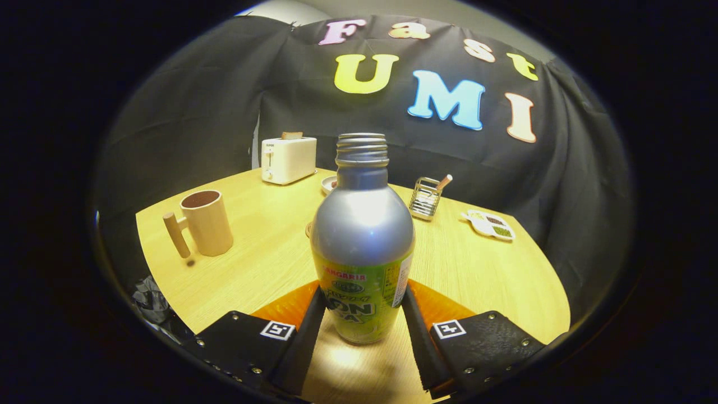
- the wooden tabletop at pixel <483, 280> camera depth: 25 cm
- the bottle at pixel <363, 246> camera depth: 8 cm
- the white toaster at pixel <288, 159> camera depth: 54 cm
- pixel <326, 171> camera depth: 77 cm
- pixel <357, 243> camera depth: 8 cm
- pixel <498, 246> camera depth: 36 cm
